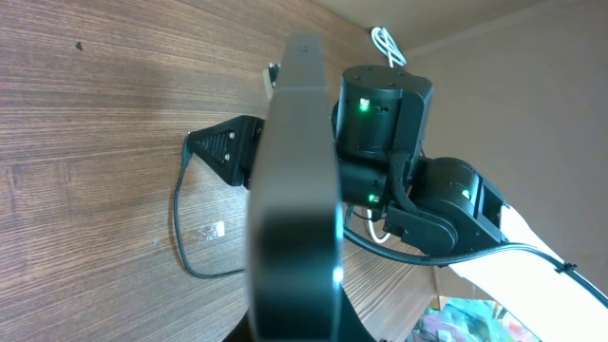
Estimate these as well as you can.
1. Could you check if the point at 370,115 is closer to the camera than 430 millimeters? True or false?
true
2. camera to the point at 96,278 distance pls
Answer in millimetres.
~277 millimeters
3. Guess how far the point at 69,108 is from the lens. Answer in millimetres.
~276 millimeters
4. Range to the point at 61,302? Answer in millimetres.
~256 millimeters
